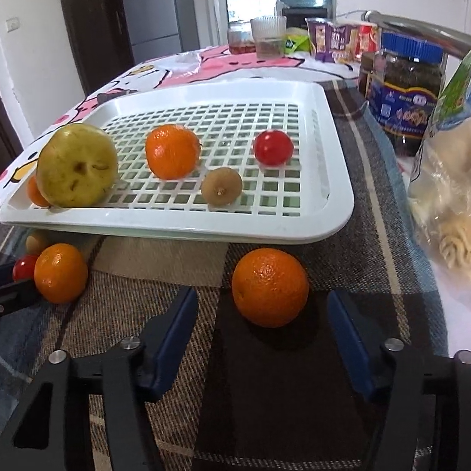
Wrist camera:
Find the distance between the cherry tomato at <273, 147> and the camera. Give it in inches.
around 7.5in

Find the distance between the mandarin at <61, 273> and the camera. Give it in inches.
around 5.0in

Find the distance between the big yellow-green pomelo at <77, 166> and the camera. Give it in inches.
around 6.0in

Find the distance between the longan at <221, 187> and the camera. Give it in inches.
around 6.4in

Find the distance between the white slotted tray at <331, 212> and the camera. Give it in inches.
around 5.3in

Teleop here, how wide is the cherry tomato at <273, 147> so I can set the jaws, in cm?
around 3.1cm

